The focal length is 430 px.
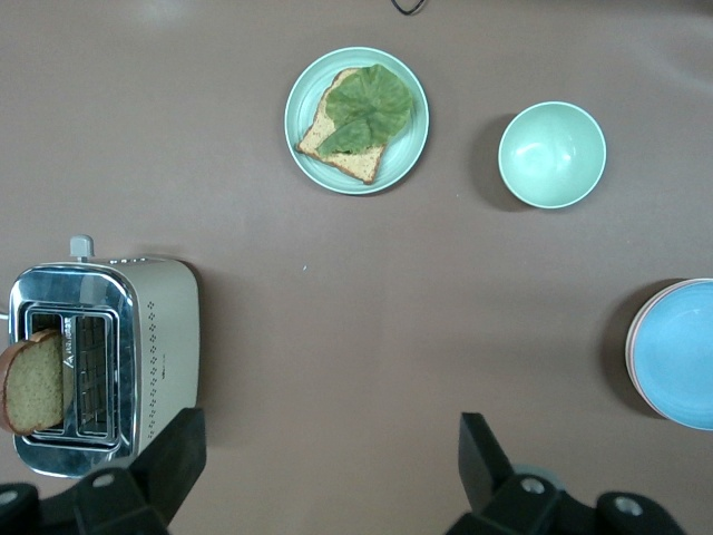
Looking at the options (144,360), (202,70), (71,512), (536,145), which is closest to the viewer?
(71,512)

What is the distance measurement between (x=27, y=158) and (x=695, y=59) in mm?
967

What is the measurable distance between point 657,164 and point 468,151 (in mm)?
260

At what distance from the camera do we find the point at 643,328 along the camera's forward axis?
0.58 meters

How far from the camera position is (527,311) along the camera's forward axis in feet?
2.02

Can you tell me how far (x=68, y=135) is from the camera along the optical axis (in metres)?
0.64

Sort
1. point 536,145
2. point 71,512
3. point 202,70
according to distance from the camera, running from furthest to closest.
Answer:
point 202,70 → point 536,145 → point 71,512

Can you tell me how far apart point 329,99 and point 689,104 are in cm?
49.0

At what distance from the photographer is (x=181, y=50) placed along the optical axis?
0.62 metres

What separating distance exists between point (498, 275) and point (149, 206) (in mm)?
523

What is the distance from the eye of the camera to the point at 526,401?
24.47 inches

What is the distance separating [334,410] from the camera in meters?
0.64

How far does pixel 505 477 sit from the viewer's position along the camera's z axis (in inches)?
4.42

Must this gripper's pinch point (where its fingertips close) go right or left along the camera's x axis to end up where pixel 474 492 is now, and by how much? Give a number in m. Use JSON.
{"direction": "right", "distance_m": 0.045}

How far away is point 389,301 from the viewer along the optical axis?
2.059 feet

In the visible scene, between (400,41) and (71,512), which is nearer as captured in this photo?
(71,512)

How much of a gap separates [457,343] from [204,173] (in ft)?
1.46

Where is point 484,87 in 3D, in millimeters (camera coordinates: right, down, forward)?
(173, -258, 600)

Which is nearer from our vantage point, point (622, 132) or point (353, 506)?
point (622, 132)

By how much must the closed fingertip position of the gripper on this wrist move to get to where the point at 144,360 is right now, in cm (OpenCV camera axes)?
(-23.8, 4.0, 33.1)

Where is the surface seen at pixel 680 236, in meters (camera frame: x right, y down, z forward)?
(0.445, -0.049, 0.594)

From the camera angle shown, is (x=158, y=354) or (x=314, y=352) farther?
(x=314, y=352)

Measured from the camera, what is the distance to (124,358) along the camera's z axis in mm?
480

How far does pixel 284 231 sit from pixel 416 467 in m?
0.40

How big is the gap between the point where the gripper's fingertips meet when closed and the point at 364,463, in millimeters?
530

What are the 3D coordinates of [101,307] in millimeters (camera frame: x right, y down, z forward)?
(-288, 39, 478)

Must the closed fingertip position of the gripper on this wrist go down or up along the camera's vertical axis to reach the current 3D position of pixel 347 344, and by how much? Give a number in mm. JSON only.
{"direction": "down", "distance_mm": 44}
